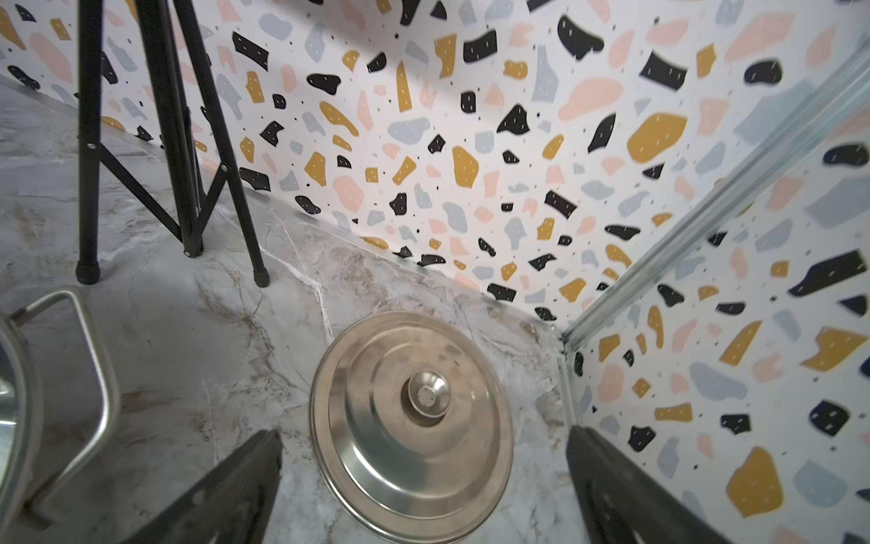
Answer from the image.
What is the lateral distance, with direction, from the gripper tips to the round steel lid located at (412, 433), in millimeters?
Around 20mm to the left.
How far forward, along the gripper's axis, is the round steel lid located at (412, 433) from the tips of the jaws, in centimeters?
17.1cm forward.
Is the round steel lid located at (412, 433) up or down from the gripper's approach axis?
Shift down.
